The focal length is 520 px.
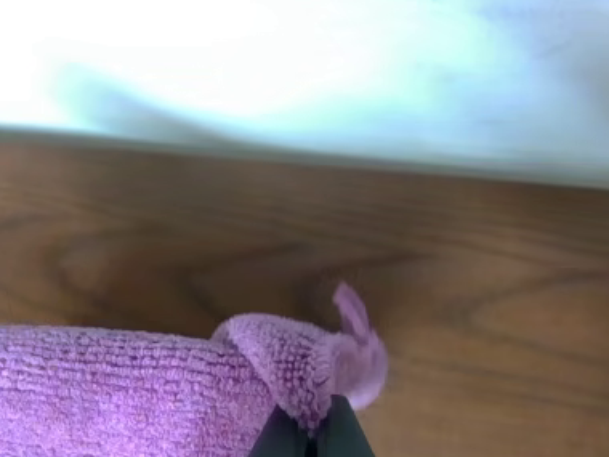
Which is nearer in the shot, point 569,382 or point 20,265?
point 569,382

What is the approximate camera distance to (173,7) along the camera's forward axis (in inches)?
13.08

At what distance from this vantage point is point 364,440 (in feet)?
0.245

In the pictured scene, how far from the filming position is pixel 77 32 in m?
0.369

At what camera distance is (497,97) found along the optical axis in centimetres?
34.0

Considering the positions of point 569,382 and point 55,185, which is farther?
point 55,185

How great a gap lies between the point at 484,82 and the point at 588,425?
0.223m

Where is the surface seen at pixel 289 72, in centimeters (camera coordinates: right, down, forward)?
(-1.0, -10.6, 35.8)

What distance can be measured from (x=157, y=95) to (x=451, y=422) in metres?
0.315

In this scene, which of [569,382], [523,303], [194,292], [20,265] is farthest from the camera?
[20,265]

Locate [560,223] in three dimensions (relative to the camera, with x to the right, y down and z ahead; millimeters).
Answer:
(180, -3, 363)

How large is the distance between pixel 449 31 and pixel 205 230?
0.717 ft

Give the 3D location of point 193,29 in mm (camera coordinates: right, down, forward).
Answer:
(-73, -130, 345)

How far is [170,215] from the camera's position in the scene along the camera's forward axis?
40.8cm

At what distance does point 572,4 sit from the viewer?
0.906 ft

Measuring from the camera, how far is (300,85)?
1.200 feet

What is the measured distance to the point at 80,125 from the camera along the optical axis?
1.477ft

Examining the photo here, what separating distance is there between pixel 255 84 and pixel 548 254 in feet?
0.776

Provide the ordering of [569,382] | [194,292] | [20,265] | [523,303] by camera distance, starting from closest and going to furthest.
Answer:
[569,382] < [523,303] < [194,292] < [20,265]

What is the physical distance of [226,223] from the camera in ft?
1.308

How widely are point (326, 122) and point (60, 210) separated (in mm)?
227

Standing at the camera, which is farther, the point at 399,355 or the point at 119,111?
the point at 119,111

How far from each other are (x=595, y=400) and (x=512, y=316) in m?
0.070
